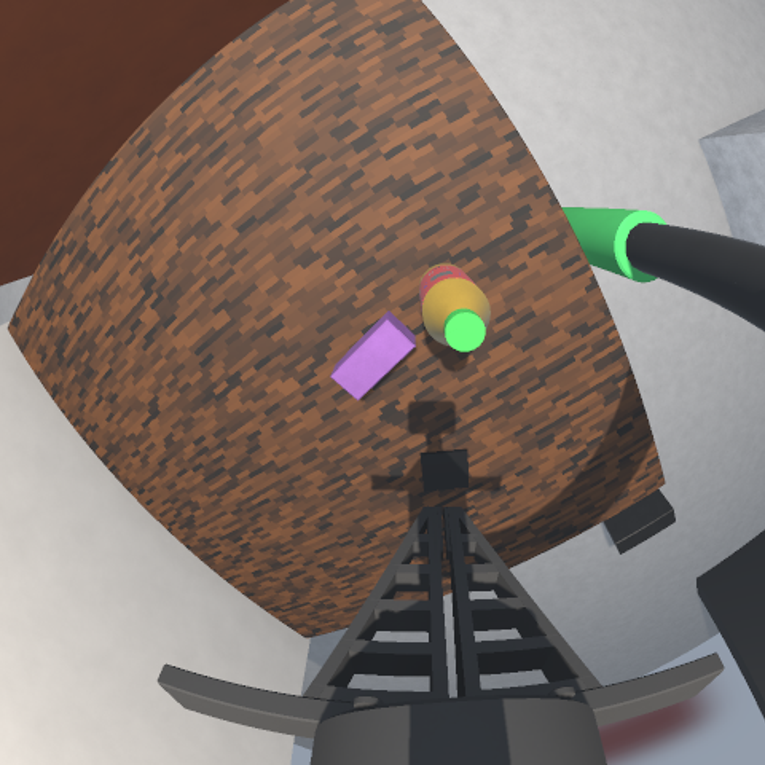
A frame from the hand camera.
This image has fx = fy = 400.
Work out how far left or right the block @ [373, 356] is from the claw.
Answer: left 57 mm
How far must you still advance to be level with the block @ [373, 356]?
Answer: 304 mm
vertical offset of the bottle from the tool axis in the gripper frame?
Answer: up 29 mm
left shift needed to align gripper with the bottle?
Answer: no
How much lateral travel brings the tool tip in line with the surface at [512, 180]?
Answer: right 96 mm
